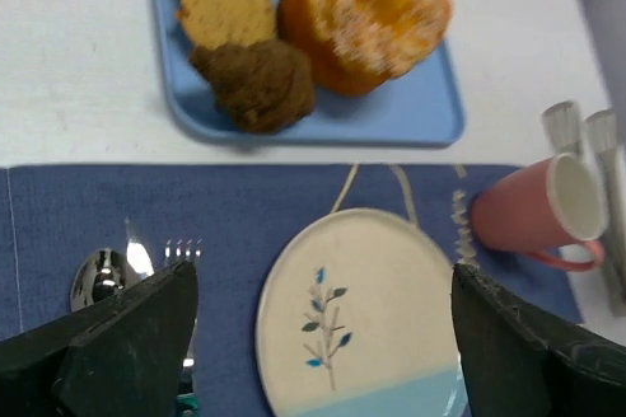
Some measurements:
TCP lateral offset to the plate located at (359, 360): right 20mm
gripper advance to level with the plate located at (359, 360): 79mm
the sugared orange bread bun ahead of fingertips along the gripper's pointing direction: 284mm
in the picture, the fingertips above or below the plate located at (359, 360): above
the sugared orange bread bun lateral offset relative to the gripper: right 21mm
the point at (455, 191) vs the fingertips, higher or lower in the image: higher
